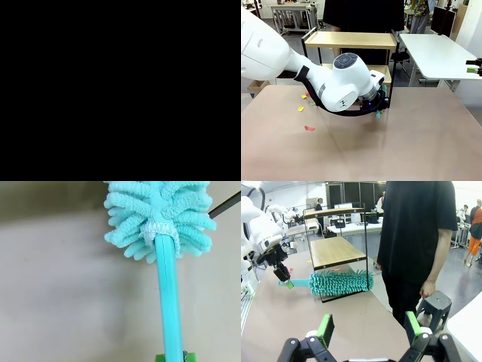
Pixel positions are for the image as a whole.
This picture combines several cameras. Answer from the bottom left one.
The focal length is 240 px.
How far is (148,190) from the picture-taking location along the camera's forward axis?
4.96 inches

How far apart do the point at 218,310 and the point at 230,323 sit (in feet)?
0.07

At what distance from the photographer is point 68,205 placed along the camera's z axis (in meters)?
0.22

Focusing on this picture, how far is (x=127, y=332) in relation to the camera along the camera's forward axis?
21.2 centimetres

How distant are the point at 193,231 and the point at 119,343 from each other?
0.12 metres

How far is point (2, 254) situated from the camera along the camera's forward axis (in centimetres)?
20.1

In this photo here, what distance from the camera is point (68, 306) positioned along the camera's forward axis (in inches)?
8.11

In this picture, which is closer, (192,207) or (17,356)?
(192,207)

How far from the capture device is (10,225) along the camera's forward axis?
205 mm

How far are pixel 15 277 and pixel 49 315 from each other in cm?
4.6

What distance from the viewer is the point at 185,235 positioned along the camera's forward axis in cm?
13.6

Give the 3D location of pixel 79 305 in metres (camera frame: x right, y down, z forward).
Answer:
(-0.036, 0.029, 0.208)

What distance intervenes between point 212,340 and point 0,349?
20.6 centimetres

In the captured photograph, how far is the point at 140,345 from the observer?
0.21 meters

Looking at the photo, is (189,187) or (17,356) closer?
(189,187)

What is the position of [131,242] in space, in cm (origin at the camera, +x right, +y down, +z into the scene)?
(0.6, -1.7, 14.2)

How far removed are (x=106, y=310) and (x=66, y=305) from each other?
3.6 centimetres

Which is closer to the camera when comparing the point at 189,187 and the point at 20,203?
the point at 189,187

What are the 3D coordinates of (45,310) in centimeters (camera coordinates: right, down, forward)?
(-6.6, 3.3, 20.2)

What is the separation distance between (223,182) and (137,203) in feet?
0.59

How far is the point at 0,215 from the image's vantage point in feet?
0.67
